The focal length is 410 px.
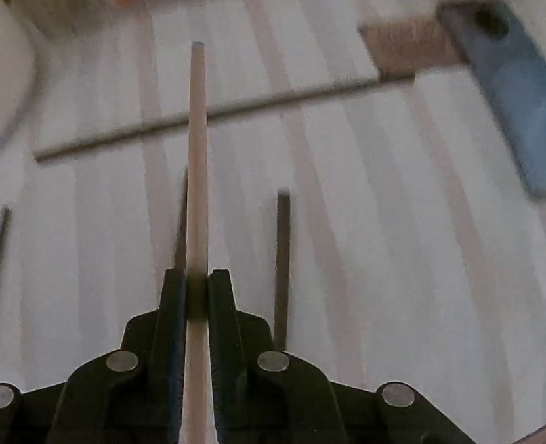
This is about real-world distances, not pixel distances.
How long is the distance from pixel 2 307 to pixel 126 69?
0.175m

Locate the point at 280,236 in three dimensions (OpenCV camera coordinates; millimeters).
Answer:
(4, 7, 212)

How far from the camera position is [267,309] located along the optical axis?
0.201m

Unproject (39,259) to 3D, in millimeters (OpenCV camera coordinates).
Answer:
(-134, 25, 206)

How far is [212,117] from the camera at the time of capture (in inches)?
9.13

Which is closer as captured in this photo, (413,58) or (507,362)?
(507,362)

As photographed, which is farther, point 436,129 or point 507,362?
point 436,129

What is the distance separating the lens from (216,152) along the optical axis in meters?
0.226

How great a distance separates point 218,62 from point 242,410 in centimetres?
22.4

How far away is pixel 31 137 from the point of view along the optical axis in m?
0.230

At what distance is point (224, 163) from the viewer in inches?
8.81

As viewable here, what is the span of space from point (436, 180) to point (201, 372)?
0.551 ft

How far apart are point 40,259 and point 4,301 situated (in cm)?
3.6

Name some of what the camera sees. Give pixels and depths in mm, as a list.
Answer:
- striped mat (396, 257): 208 mm

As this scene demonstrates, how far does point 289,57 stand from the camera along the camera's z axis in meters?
0.244

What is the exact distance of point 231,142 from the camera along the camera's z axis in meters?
0.227

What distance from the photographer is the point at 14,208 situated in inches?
8.49
